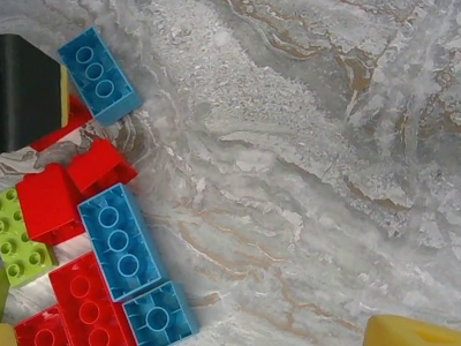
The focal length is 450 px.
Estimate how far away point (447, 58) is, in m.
0.275
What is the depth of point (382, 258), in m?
0.252
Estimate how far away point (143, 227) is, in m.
0.269
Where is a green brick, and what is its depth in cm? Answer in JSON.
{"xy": [28, 260], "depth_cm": 28.6}
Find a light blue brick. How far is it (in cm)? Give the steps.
Location: (105, 89)
Edges: (78, 91), (118, 65)
Span in the image = √((118 − 78)² + (91 − 65)²) = 48 px
Actual span ≈ 3.2 cm
Distance = focal length × actual span / span in the image = 450 × 3.2 / 48 = 30.0 cm
